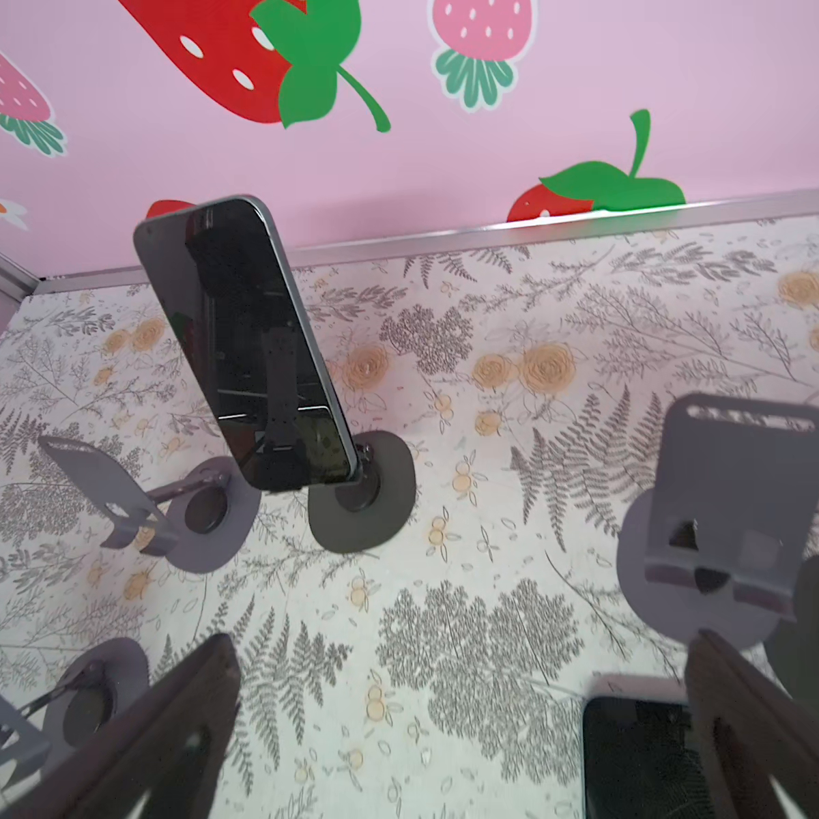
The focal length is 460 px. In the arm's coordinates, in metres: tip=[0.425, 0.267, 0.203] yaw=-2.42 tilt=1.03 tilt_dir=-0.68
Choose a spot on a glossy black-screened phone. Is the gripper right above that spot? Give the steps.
Glossy black-screened phone: pixel (212, 257)
Where the gripper would land: (548, 680)
Offset right in the image: about -0.121 m
Offset up in the image: about 0.160 m
Image right, in the arm's axes = (cos(yaw), sin(yaw)) = (cos(-2.42), sin(-2.42)) = (-0.751, -0.661)
Image up, in the arm's axes = (-sin(yaw), cos(yaw)) = (0.661, -0.751)
Move = offset right * image right + offset up * image up = -0.121 * (-0.751, -0.661) + 0.160 * (0.661, -0.751) = (0.197, -0.040) m
Target = tip + move = (0.425, 0.267) + (0.197, -0.040) = (0.622, 0.227) m
Length of the move = sqrt(0.197^2 + (-0.040)^2) = 0.201 m
Lined up (within 0.02 m)? 0.201 >= 0.02, so no
